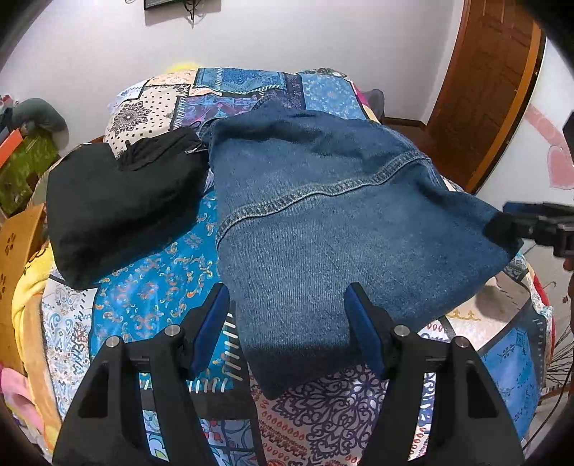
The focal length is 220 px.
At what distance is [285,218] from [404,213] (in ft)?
0.317

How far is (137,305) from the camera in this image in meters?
0.215

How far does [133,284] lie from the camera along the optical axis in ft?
0.762

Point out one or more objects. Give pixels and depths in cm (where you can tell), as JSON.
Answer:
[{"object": "patchwork bedspread", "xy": [151, 298], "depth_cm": 22.3}, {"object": "wooden door", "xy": [492, 82]}, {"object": "folded black garment", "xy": [115, 201], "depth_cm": 18.8}]

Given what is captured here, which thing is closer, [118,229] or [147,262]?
[118,229]

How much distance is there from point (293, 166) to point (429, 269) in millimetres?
145

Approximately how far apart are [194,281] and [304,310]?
0.168 meters

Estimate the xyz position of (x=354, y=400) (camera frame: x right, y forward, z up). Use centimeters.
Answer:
(4.9, 12.1, -12.5)

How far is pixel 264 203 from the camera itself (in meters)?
0.170

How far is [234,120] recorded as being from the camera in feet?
0.729

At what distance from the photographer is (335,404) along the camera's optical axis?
4.79 inches

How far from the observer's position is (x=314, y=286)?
0.123 meters

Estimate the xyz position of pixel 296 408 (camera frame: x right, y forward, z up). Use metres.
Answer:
(0.007, 0.124, -0.132)

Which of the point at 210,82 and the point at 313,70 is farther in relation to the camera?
the point at 313,70

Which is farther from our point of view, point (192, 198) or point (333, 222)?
point (192, 198)

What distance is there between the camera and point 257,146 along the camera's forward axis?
221 mm

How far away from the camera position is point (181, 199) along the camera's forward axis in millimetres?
255

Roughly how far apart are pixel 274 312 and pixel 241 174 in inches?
5.13
